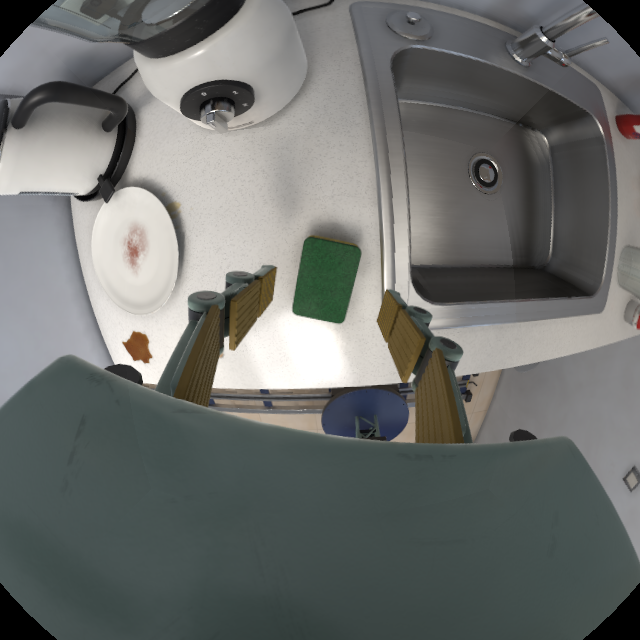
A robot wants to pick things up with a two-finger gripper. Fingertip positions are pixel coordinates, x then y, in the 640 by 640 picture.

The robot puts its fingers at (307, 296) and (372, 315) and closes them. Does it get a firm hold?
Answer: No

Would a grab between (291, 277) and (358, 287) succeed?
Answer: Yes

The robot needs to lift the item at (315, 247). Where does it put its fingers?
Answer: [[291, 270], [360, 284]]

